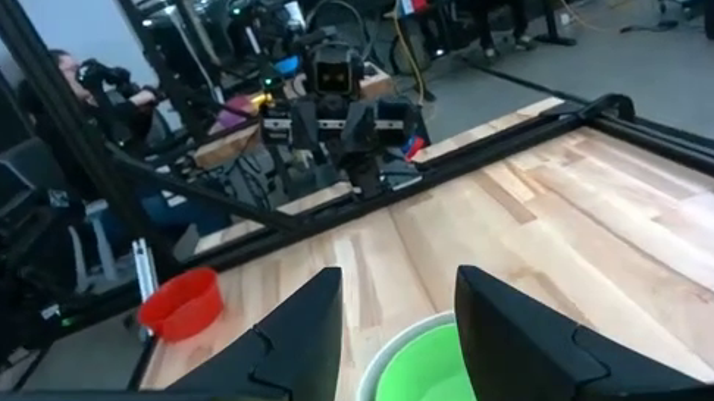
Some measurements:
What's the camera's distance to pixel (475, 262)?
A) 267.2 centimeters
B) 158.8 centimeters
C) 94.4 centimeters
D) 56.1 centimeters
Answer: D
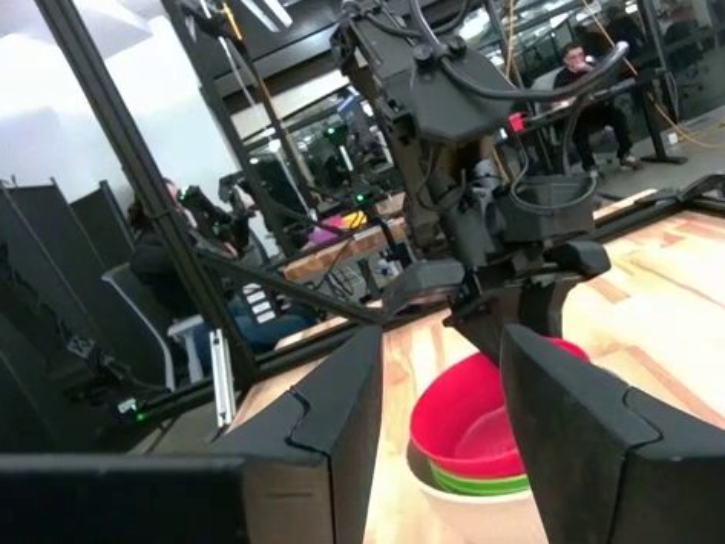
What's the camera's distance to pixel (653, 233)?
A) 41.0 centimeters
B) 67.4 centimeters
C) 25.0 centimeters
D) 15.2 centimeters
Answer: B
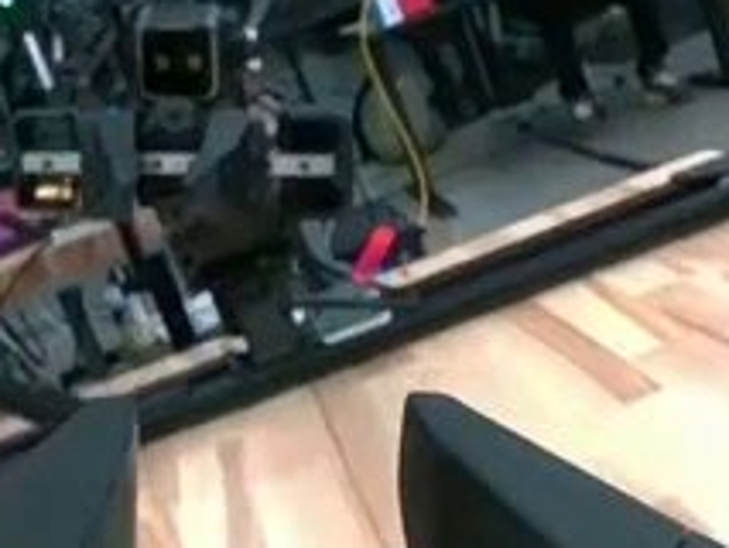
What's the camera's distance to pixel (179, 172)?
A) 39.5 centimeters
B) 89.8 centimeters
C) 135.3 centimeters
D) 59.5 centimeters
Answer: D
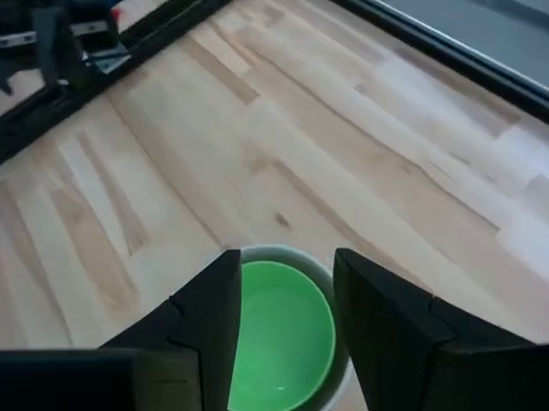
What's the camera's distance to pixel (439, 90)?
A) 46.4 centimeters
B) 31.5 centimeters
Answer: A
